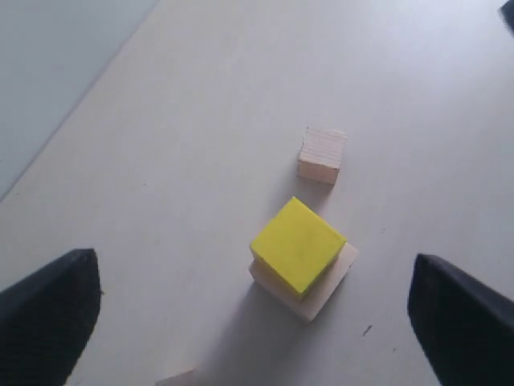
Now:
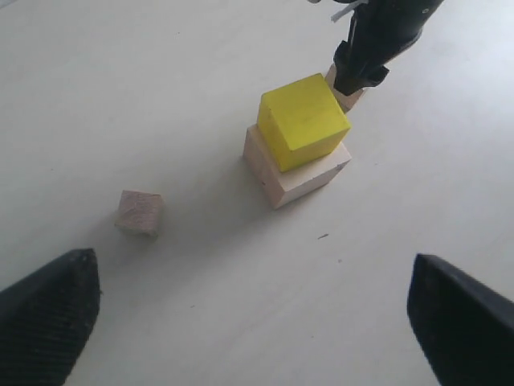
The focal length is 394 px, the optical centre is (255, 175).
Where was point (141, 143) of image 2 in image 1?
[153, 314]
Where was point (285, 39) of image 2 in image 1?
[245, 146]
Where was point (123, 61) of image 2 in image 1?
[105, 238]
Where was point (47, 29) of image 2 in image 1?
[23, 239]
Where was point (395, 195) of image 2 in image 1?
[416, 253]
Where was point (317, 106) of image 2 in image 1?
[306, 233]
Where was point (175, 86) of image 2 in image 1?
[163, 240]
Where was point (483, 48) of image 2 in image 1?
[428, 71]
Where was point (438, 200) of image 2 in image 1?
[458, 240]
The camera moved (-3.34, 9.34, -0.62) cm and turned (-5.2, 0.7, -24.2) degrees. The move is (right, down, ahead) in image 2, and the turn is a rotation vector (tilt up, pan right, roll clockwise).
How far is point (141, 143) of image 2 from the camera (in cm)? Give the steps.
In image 1: (153, 314)
Lens distortion: small
Without the rotation = (153, 314) rotated by (5.2, -0.7, 24.2) degrees = (110, 223)
Parallax in y = 223 - 143 = 80 px
Pixels from centre = 223 - 175 = 48 px
Depth = (focal length * move down - pixels from centre * move ahead) / parallax = (394 * 9.34 - 48 * (-0.62)) / 80 = (3679.96 - (-29.76)) / 80 = 3709.72 / 80 = 46.4 cm
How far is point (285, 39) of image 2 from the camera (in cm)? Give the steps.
In image 1: (245, 146)
Lens distortion: small
Without the rotation = (245, 146) rotated by (5.2, -0.7, 24.2) degrees = (261, 108)
Parallax in y = 108 - 39 = 69 px
Pixels from centre = 108 - 175 = -67 px
Depth = (focal length * move down - pixels from centre * move ahead) / parallax = (394 * 9.34 - (-67) * (-0.62)) / 69 = (3679.96 - 41.54) / 69 = 3638.42 / 69 = 52.7 cm
